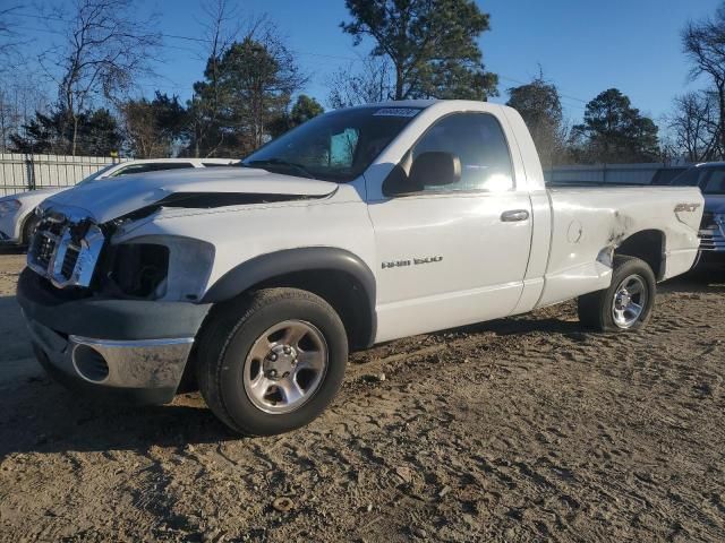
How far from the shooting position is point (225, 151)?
27.7 meters

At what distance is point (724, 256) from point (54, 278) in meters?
8.15

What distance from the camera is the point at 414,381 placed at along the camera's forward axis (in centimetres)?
443

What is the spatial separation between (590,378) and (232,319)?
271 cm

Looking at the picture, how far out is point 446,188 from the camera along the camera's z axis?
13.6 feet

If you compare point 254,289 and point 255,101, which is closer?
point 254,289

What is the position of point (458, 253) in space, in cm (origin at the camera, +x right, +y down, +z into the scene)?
(62, -11, 411)

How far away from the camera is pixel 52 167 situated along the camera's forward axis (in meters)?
17.9

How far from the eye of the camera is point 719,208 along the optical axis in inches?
338

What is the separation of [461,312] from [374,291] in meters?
0.84

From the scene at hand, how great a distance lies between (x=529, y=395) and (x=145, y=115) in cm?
2511

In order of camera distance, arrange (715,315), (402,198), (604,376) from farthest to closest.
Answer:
(715,315) → (604,376) → (402,198)

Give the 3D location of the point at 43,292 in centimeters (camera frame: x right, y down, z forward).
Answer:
(-172, 11, 342)

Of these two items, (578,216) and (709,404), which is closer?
(709,404)

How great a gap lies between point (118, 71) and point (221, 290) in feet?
70.3

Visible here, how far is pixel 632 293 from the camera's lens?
5.91 m

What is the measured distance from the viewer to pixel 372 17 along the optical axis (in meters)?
28.2

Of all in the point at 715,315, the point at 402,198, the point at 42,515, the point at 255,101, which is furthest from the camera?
the point at 255,101

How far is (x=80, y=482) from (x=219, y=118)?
92.5 ft

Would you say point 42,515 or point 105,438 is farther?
point 105,438

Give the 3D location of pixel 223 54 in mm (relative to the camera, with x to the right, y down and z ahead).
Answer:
(-5218, -8157, 23781)

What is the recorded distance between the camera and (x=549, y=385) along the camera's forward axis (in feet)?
14.4

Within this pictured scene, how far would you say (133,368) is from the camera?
3027 millimetres
